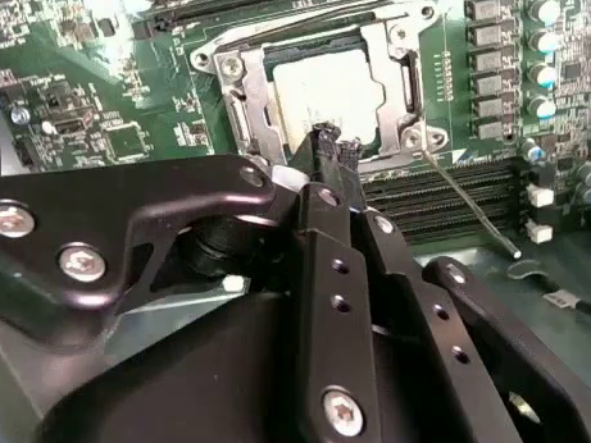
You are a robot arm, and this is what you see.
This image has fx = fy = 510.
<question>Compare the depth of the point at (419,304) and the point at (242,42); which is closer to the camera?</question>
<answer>The point at (419,304)</answer>
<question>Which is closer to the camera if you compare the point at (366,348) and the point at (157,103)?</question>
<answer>The point at (366,348)</answer>
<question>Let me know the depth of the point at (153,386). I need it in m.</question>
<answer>~0.06 m</answer>
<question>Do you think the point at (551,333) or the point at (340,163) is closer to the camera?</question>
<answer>The point at (340,163)</answer>
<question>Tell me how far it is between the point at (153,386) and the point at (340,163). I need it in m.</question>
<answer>~0.10 m</answer>
